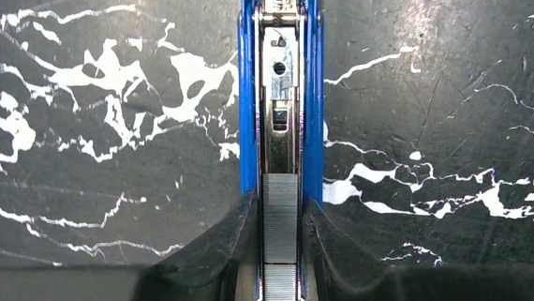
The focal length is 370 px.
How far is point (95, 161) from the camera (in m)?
0.161
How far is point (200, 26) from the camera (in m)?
0.143
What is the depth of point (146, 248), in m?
0.171
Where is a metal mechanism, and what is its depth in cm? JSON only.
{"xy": [278, 18], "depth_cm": 11.7}
